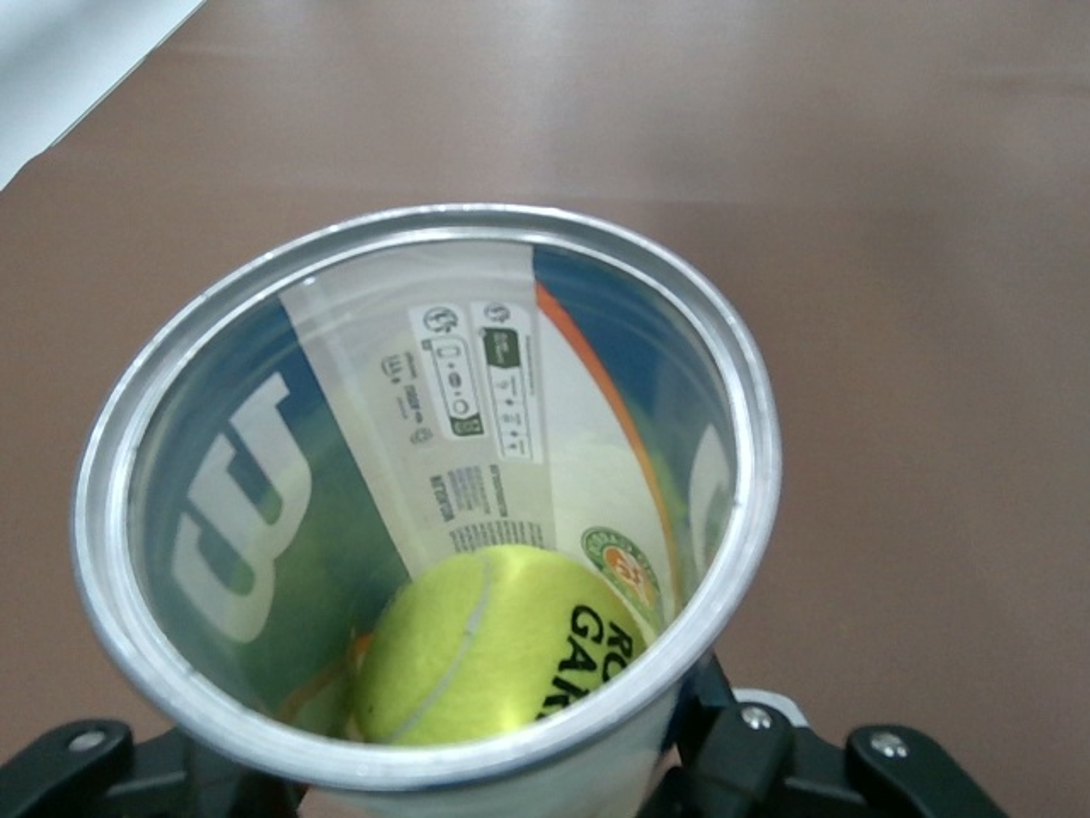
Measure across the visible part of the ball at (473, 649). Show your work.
Actual size ≈ 6.4 cm
Edges: (350, 708), (608, 585)
Size in the image = √((608 - 350)² + (708 - 585)²) = 286 px
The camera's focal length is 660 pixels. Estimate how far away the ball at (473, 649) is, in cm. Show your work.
Depth = focal length × actual size / size in the image = 660 × 6.4 / 286 = 14.8 cm
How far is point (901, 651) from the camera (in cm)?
26.4
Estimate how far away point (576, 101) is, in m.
0.57
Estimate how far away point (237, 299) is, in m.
0.12
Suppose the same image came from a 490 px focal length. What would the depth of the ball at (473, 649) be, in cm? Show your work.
Depth = focal length × actual size / size in the image = 490 × 6.4 / 286 = 11.0 cm
